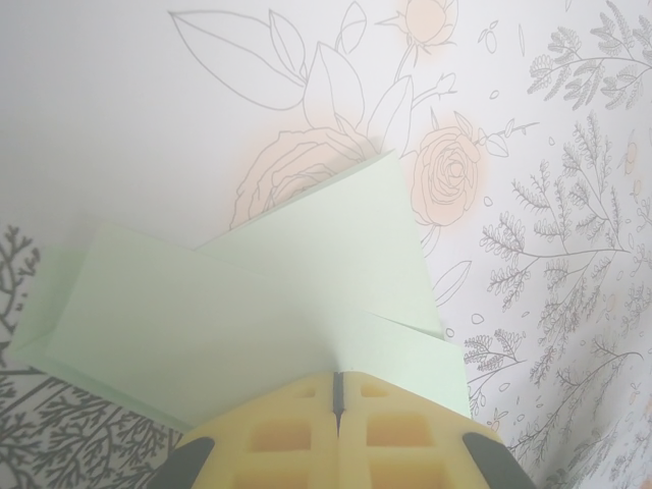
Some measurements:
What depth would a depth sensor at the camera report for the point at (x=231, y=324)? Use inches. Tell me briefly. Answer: 3 inches from the camera.
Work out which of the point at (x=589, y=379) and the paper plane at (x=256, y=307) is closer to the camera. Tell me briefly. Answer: Should be the paper plane at (x=256, y=307).
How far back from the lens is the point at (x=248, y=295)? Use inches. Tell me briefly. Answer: 3 inches, roughly.
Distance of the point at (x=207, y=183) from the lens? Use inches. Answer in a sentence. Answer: I'd say 3 inches.
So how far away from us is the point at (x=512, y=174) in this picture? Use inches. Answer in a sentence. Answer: That's 5 inches.
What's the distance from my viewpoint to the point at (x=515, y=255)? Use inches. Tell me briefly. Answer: About 5 inches from the camera.
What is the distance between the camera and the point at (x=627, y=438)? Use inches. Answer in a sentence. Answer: It's 9 inches away.
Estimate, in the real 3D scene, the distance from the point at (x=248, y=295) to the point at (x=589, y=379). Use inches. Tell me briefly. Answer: Around 7 inches.
